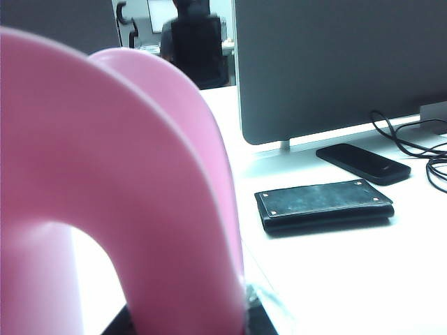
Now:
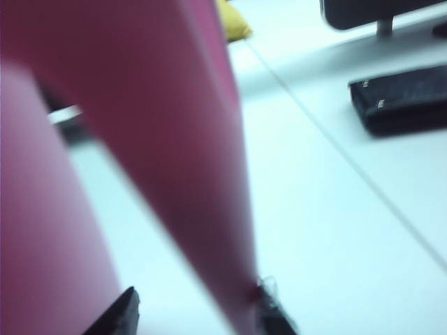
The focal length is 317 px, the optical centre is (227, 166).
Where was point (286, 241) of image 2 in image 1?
hidden
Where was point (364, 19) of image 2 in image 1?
[269, 138]
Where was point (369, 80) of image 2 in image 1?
[267, 192]
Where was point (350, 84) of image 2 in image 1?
[255, 193]
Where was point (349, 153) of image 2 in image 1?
[253, 248]
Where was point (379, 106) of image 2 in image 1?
[273, 215]
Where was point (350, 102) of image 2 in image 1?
[257, 205]
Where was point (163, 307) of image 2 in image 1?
out of view
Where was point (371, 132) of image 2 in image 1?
[269, 233]
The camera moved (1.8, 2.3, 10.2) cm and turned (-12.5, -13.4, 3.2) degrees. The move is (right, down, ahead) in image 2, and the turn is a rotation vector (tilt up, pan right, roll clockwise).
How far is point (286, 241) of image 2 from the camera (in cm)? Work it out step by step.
Match in image 1: hidden, so can't triangulate
Depth ≈ 22.4 cm
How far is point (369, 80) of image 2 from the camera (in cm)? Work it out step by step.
Match in image 1: (267, 192)
Lens distortion: small
Corrected for the turn = (267, 192) rotated by (12.5, 13.4, -3.2) degrees = (346, 117)
Disparity in y = 117 - 80 = 37 px
Pixels from centre = 117 - 166 = -49 px
Depth = (focal length · move down - pixels from centre · move ahead) / disparity = (317 · 2.3 - (-49) · 10.2) / 37 = (729.1 - (-499.8)) / 37 = 1228.9 / 37 = 33.2 cm
